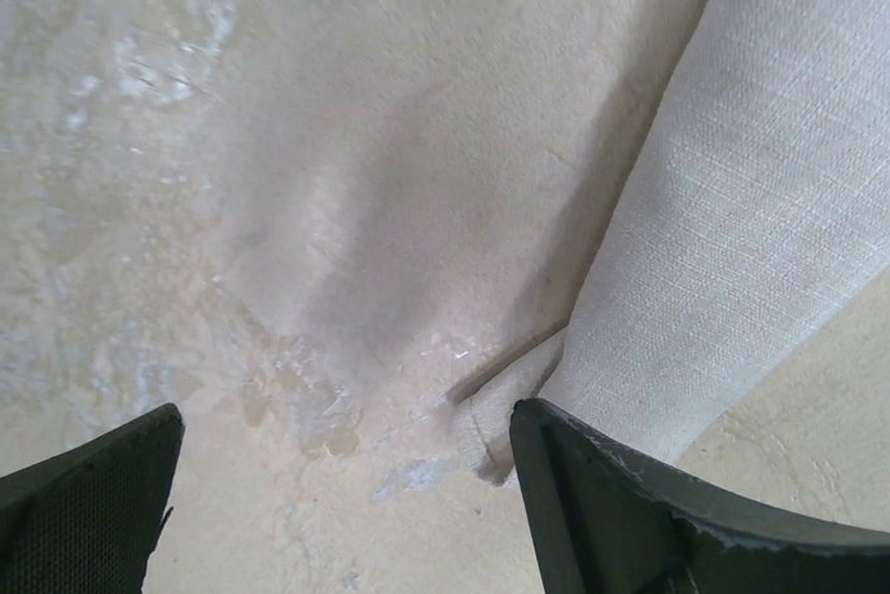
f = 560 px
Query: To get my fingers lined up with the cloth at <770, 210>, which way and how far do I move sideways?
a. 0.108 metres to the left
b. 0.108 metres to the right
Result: b
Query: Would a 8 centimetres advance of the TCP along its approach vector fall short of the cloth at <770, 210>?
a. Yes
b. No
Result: b
